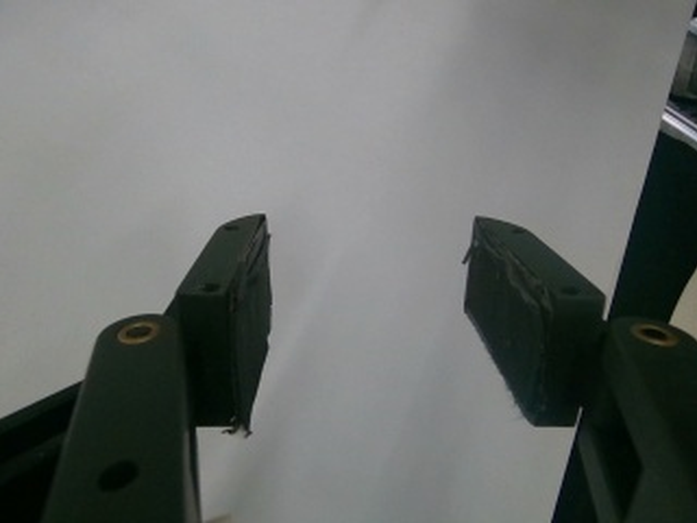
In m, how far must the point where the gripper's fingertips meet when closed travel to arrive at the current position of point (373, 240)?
0.080

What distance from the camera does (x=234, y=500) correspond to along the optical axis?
148mm

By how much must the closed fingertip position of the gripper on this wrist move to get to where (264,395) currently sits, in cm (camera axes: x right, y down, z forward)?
(-3.7, 4.4, 4.9)

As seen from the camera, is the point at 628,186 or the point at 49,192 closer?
the point at 49,192

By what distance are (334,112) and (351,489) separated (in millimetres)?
150

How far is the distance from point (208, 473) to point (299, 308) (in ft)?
0.205

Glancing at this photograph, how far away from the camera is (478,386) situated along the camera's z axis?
18.2 cm

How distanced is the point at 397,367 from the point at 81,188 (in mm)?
132

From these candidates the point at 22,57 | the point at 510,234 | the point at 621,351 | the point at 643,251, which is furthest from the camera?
the point at 643,251

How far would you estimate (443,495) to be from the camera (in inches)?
6.51

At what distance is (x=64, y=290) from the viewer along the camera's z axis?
0.156m

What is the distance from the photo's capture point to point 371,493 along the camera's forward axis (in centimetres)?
15.9

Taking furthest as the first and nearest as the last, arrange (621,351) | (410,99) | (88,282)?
(410,99), (88,282), (621,351)

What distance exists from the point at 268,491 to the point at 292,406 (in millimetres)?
27

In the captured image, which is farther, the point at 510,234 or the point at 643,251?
the point at 643,251

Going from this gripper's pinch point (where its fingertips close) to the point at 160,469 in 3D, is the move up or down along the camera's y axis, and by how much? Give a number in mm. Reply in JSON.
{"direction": "down", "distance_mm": 21}

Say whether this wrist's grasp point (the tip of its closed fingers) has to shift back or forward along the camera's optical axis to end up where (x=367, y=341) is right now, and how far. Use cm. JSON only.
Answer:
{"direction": "forward", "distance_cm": 6.5}

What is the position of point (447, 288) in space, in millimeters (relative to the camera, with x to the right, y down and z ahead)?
(40, 11, 192)

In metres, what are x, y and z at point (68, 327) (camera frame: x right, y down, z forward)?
(-0.092, 0.022, 0.152)

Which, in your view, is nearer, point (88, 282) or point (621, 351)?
point (621, 351)

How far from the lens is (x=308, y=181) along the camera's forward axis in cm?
19.3

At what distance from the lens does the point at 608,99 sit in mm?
254

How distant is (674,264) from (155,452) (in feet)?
1.179

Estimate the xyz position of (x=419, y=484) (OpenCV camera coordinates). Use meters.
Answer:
(0.025, 0.078, 0.164)

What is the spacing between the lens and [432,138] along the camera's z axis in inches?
8.49

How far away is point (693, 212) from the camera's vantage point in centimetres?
34.3

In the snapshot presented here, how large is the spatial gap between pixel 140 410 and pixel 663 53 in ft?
1.103
